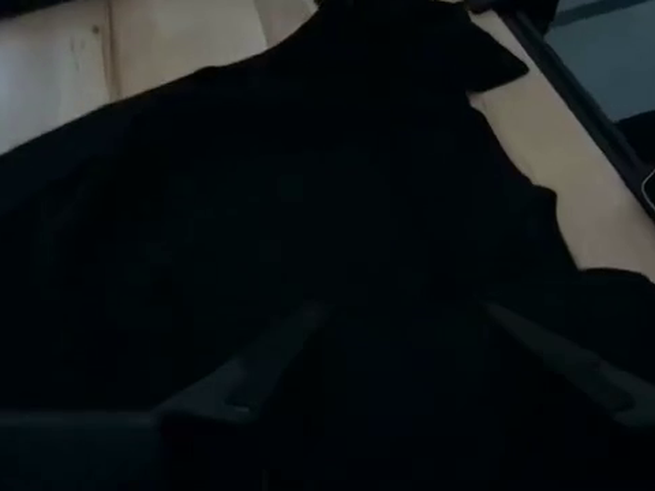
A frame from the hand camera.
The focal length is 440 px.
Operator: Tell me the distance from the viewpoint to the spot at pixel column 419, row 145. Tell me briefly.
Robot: Roughly 12.0 inches from the viewpoint.
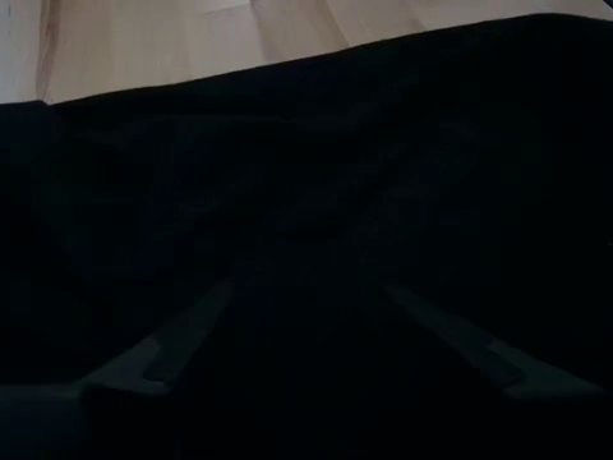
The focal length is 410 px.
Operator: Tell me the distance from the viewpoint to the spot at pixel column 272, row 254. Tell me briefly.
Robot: Roughly 6.7 inches from the viewpoint.
